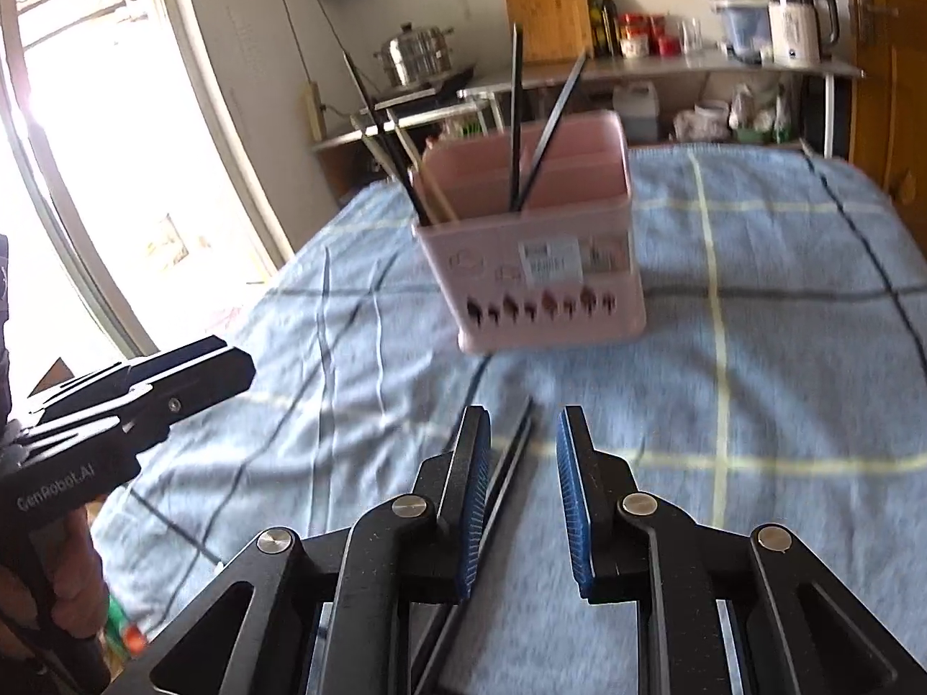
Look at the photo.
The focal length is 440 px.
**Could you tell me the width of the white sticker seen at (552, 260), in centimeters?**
I'd put it at 4 cm.

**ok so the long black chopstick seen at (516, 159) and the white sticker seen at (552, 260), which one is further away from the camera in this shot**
It would be the white sticker.

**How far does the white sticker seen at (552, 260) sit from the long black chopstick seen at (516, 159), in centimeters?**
Around 7 cm, point to point.

